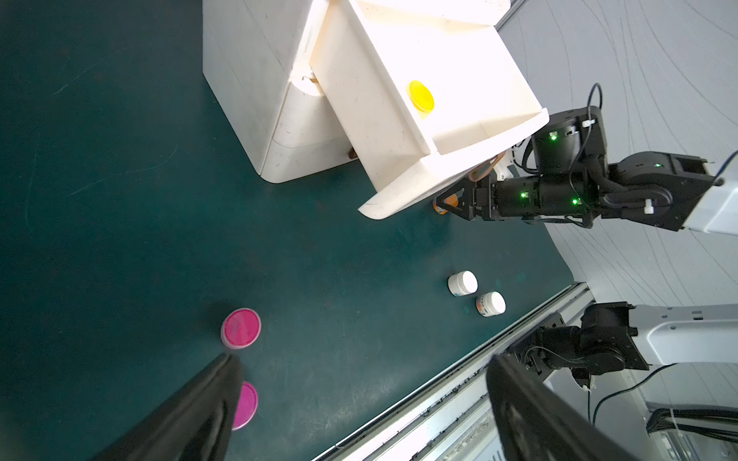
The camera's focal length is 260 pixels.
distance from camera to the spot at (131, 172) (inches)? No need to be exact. 10 in
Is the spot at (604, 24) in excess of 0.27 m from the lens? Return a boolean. true
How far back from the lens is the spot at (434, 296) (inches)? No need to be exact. 16 in
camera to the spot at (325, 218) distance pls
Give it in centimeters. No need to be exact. 36 cm
